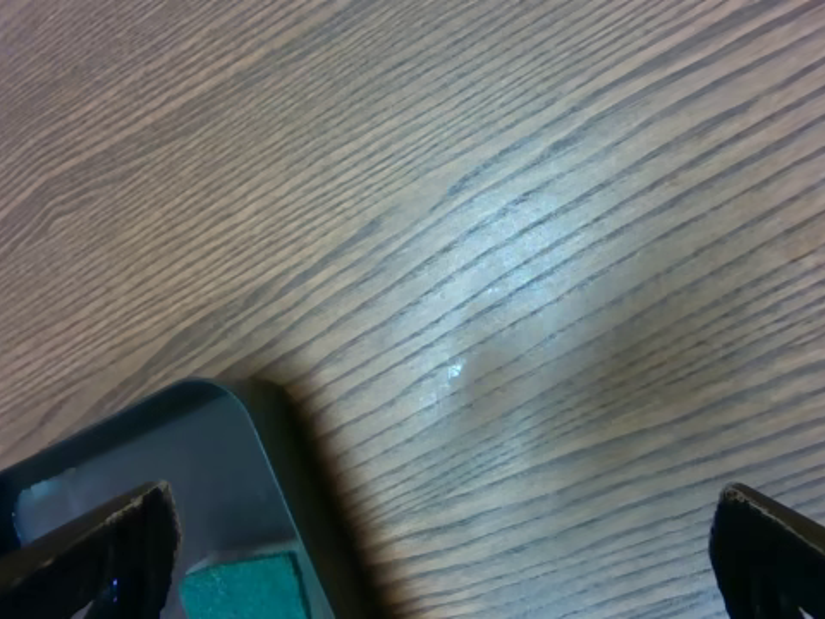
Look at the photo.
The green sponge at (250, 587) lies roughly 7.6 inches from the fingertips.
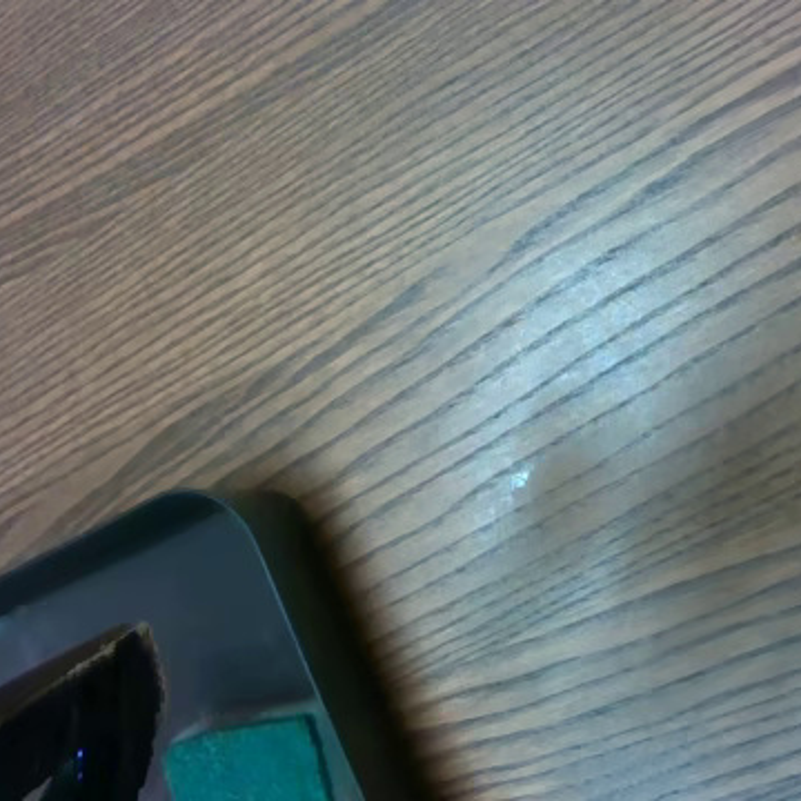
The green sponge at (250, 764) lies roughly 7.7 inches from the fingertips.
